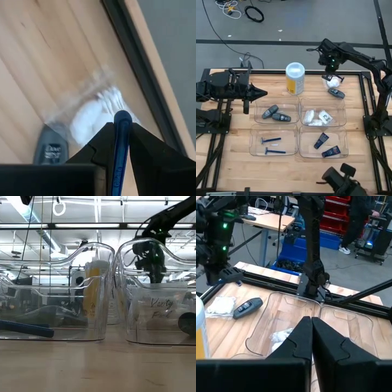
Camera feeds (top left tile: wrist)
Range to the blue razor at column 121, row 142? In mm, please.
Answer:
Seen from the camera, the blue razor at column 121, row 142 lies at a depth of 102 mm.
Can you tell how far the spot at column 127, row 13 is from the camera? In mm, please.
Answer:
Seen from the camera, the spot at column 127, row 13 lies at a depth of 189 mm.
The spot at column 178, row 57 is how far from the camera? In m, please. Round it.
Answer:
The camera sees the spot at column 178, row 57 at a depth of 1.12 m.
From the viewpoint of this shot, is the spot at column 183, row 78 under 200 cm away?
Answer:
Yep.
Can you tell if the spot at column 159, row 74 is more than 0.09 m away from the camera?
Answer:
Yep.
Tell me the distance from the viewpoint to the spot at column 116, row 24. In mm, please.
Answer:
Relative to the camera, the spot at column 116, row 24 sits at a depth of 197 mm.
